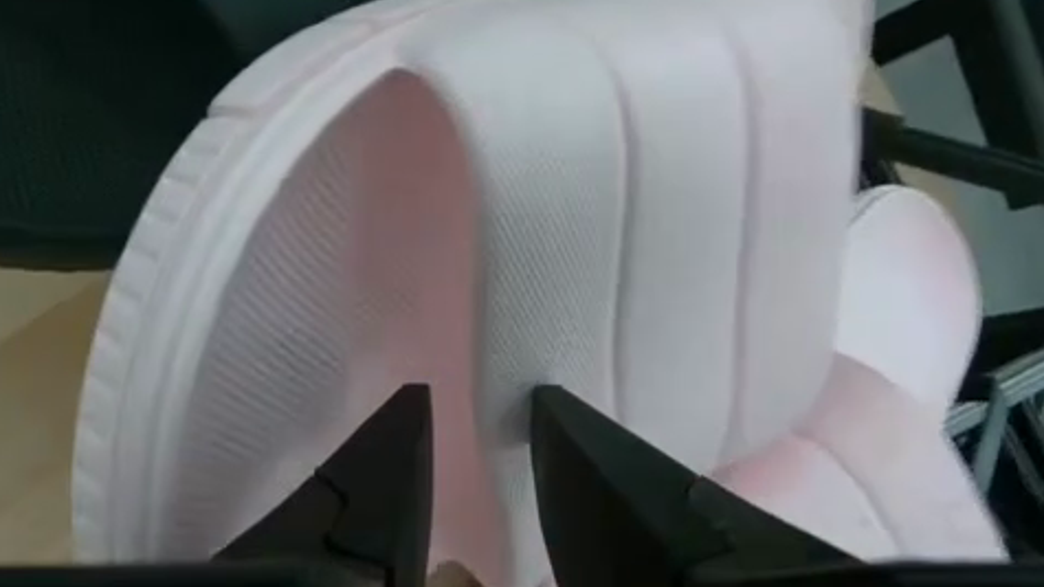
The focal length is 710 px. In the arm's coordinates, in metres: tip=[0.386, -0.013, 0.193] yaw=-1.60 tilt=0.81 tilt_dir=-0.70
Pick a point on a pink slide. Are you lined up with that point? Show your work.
Pink slide: at (504, 194)
Spot straight below the gripper: (488, 424)
Gap right in the image ≈ -0.008 m, ignoring height (the point only appears right of the landing spot because of the viewpoint)
Gap up in the image ≈ 0.031 m
Image right, in the arm's axes = (cos(yaw), sin(yaw)) = (cos(-1.60), sin(-1.60)) = (-0.029, -1.000)
Image up, in the arm's axes = (-sin(yaw), cos(yaw)) = (1.000, -0.029)
Move = gap right * image right + gap up * image up = -0.008 * (-0.029, -1.000) + 0.031 * (1.000, -0.029) = (0.031, 0.007) m
Goal = tip + move = (0.386, -0.013) + (0.031, 0.007) = (0.417, -0.006) m
Length of the move = sqrt(0.031^2 + 0.007^2) = 0.032 m
Lined up (within 0.02 m)? 0.032 >= 0.02, so no
